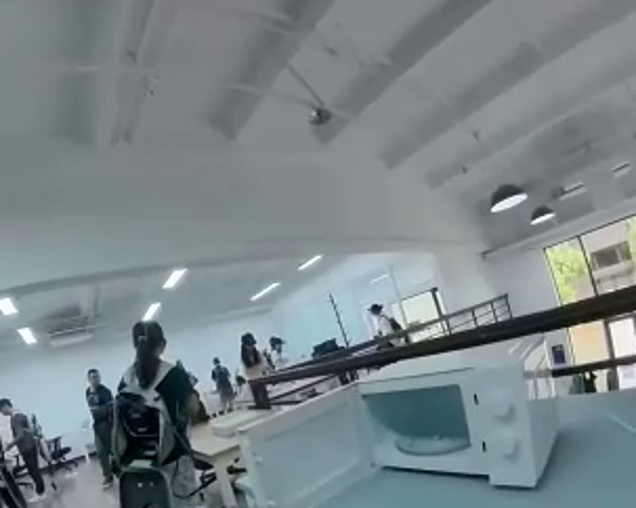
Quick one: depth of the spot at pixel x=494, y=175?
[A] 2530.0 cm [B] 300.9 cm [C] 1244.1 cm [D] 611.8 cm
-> D
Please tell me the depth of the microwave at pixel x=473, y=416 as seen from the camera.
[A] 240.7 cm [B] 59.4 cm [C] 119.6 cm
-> B
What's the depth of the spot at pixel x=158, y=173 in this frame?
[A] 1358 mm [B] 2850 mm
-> B
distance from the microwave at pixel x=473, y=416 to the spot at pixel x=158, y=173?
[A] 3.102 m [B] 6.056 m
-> A
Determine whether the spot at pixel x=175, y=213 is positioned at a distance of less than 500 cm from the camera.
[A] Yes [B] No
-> A
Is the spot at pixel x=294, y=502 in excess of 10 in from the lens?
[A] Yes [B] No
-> A
